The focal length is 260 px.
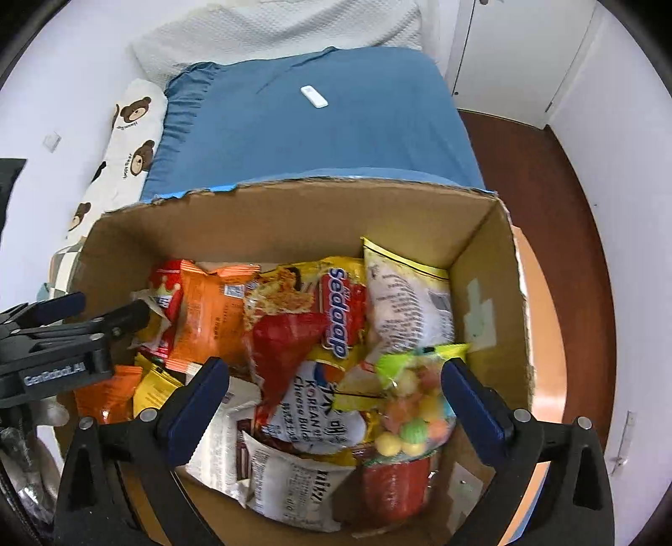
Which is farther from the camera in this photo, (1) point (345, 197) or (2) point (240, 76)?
(2) point (240, 76)

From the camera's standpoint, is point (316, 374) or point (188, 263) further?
point (188, 263)

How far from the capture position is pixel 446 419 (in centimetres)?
14.2

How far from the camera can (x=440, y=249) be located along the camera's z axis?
0.594ft

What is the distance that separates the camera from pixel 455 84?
108.4 cm

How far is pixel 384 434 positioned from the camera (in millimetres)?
146

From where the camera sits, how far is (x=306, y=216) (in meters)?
0.162

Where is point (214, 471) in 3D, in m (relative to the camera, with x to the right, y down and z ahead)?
(-0.090, 0.141, 0.143)

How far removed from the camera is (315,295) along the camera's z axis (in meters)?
0.183

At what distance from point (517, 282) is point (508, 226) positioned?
1.24 inches

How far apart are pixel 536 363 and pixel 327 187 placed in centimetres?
20.8

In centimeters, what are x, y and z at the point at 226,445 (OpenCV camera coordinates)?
(-7.6, 11.5, 14.8)

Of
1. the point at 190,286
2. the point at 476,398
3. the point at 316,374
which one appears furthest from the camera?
the point at 190,286

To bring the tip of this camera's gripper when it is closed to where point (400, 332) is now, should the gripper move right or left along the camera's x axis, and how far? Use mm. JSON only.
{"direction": "right", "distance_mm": 40}

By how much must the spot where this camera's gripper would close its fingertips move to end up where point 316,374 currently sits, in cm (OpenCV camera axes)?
(-1.2, 2.2, 3.4)

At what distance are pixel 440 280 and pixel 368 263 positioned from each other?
69mm

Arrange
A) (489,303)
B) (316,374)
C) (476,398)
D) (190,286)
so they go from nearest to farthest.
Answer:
(476,398) < (489,303) < (316,374) < (190,286)

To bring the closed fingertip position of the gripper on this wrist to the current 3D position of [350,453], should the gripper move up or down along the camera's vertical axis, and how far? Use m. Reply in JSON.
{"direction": "down", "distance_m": 0.084}

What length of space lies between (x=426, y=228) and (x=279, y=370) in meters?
0.131

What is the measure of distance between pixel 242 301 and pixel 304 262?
63 millimetres

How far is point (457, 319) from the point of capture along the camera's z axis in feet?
0.596

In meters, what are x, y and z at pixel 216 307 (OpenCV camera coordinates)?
(-0.094, 0.018, 0.195)

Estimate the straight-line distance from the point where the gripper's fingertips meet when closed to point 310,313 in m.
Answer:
0.045

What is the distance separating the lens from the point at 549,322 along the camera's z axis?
170 millimetres

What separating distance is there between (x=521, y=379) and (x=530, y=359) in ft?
0.038

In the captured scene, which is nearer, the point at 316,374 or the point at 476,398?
the point at 476,398

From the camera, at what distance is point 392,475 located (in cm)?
14.4
